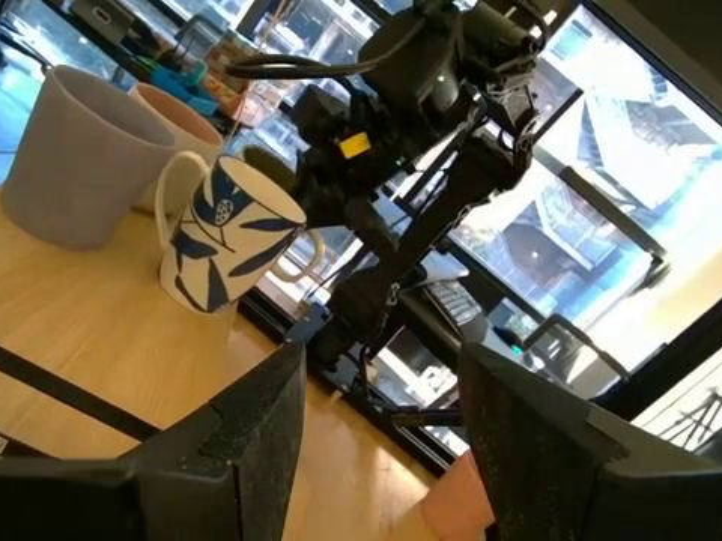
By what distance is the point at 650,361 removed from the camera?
0.69 metres

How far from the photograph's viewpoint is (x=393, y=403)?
787 millimetres

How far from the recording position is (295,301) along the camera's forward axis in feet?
2.82

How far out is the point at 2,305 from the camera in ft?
0.84

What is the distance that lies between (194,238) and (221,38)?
2188mm

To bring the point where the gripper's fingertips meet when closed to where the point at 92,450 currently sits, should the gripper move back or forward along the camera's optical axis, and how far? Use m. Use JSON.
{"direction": "forward", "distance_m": 0.117}

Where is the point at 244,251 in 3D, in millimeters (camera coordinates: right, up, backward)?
(-84, 13, -345)

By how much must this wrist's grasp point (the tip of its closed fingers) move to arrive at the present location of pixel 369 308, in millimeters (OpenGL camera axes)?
(7, -35, -593)

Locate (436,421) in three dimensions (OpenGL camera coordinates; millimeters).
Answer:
(114, -229, -741)

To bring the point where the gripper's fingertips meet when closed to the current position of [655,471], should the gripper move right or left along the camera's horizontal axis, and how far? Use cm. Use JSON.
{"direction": "right", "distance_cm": 2.9}

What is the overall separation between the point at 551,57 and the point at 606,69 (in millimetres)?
337

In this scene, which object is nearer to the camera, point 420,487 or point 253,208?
point 253,208

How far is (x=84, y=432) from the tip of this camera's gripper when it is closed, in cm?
19.5

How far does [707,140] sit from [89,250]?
142.57 inches

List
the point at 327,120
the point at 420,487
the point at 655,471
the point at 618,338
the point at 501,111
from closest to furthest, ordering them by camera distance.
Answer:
the point at 655,471 → the point at 327,120 → the point at 501,111 → the point at 420,487 → the point at 618,338

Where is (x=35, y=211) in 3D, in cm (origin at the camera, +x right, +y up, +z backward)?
(-21.6, 3.9, -30.9)

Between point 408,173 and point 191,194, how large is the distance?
0.19 metres

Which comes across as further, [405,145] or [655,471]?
[405,145]

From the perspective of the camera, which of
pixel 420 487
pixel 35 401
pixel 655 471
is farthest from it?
pixel 420 487

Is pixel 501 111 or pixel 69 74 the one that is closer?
pixel 69 74

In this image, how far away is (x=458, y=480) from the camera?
25.12 inches

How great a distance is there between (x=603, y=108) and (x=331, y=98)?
10.576 ft

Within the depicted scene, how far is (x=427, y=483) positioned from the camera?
2.383 ft

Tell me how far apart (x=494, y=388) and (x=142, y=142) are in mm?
287

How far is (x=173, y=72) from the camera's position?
1.88 metres

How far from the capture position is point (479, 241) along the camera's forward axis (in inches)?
131.87

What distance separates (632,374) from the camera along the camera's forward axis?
0.69 metres
